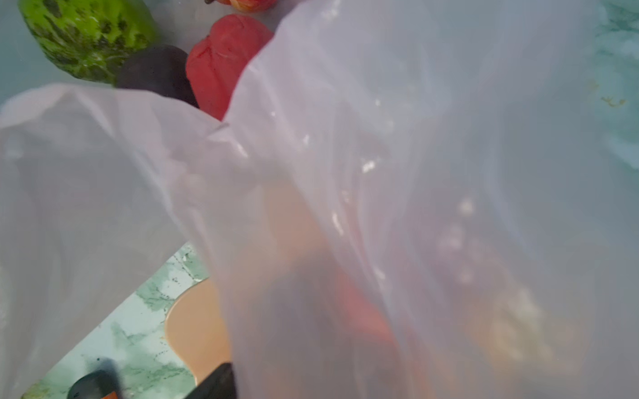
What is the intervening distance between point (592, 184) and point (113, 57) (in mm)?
329

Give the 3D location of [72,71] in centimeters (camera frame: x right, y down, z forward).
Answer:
(-16.7, -8.3, 24.7)

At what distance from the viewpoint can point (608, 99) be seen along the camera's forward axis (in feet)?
0.532

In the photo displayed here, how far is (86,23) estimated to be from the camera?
0.223m

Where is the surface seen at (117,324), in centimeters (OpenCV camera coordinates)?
(-17.1, 10.3, 29.6)

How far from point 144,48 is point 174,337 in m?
0.187

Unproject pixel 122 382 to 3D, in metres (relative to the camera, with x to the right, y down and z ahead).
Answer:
(-0.166, 0.149, 0.294)

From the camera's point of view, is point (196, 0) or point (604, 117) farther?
point (196, 0)

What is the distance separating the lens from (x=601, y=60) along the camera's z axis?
0.164m

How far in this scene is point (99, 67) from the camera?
9.60 inches

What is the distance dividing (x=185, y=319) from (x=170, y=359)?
0.120 metres

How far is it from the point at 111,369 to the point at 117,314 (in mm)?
46

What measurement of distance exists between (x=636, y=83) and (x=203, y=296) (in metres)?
0.287

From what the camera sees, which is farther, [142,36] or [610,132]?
[142,36]

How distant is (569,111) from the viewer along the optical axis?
0.171 metres

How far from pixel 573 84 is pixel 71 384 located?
0.465 meters

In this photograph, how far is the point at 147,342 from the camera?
0.285 meters

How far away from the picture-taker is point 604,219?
161mm

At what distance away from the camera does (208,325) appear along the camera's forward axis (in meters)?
0.191

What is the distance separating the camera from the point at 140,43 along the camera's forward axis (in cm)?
24.0
